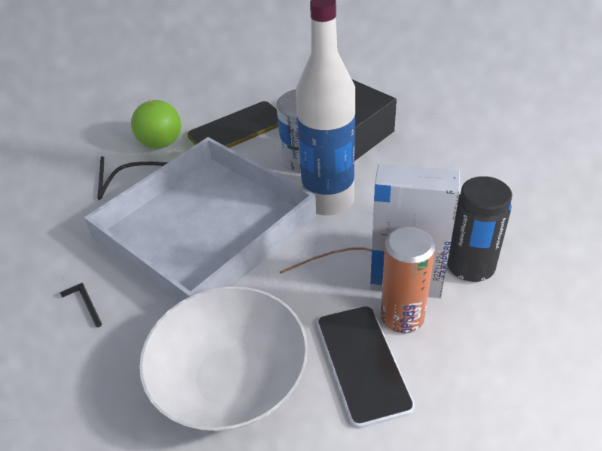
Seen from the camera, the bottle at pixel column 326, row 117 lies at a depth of 0.766 m.
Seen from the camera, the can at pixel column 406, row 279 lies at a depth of 0.658 m.
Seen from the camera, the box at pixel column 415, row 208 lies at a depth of 0.670 m.
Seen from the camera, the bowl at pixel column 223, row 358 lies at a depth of 0.715 m.
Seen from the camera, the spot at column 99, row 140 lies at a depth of 1.043 m.
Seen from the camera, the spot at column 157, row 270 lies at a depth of 0.770 m.
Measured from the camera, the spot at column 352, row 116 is 0.789 m away.
